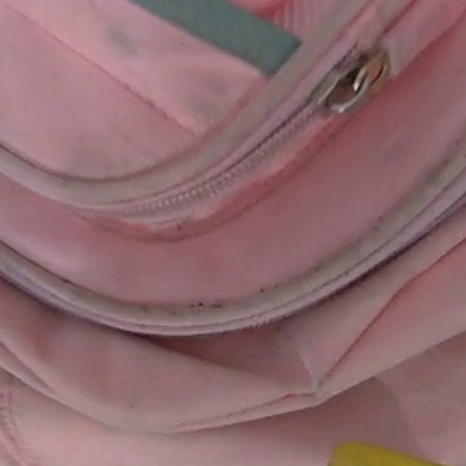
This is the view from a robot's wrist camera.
Prompt: Between saying the metal zip slider is on the photo's right and saying it is on the photo's left, which is accurate, the first or the second?
Response: the first

Prompt: Is the metal zip slider farther from the right or left edge of the photo?
Response: left

